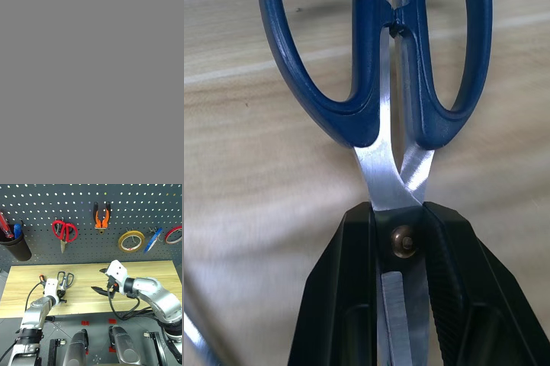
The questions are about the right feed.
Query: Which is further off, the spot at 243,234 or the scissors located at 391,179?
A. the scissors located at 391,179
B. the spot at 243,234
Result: B
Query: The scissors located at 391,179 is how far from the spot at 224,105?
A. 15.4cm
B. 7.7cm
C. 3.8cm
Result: B
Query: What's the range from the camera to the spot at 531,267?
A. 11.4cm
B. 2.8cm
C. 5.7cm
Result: A
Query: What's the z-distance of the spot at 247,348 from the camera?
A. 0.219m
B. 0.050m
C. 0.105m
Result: C
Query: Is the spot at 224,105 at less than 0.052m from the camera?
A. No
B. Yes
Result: A
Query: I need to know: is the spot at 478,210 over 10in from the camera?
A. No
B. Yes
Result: A
